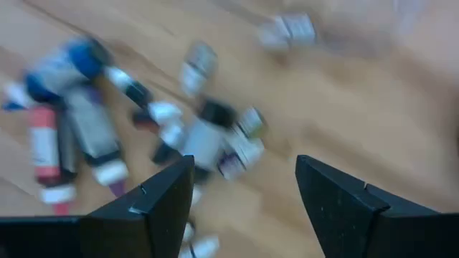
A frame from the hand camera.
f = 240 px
Based on the photo, the length of the white label located at x=44, y=135 is estimated at four centimetres.
